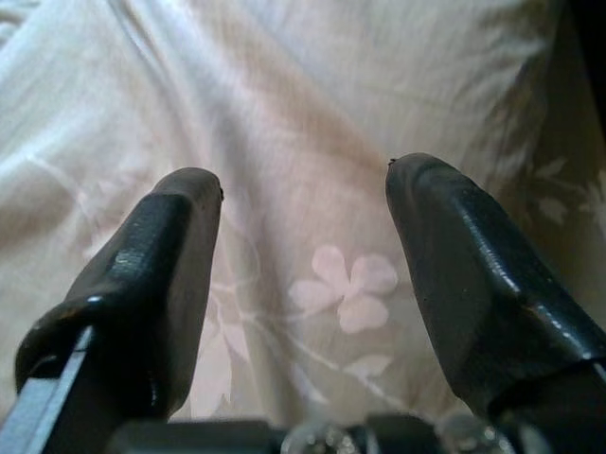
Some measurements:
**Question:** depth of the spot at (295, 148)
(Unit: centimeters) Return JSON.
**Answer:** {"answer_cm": 20.2}

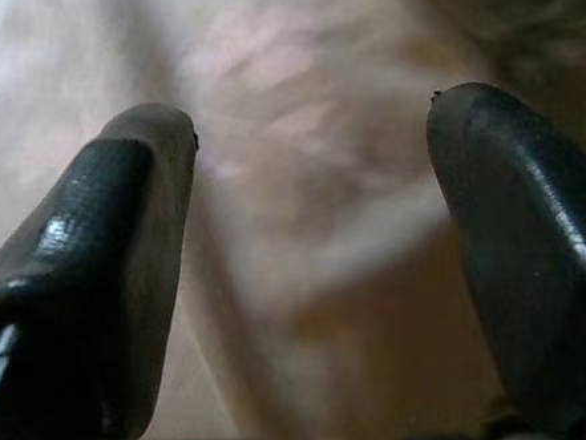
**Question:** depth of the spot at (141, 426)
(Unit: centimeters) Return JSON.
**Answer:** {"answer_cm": 7.1}

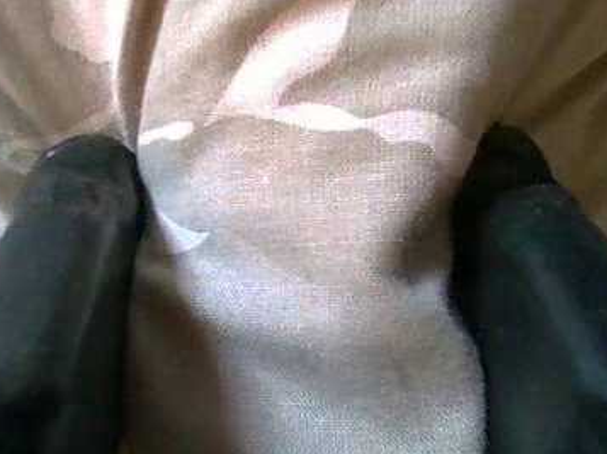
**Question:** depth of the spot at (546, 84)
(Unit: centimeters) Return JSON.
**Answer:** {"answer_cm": 8.8}

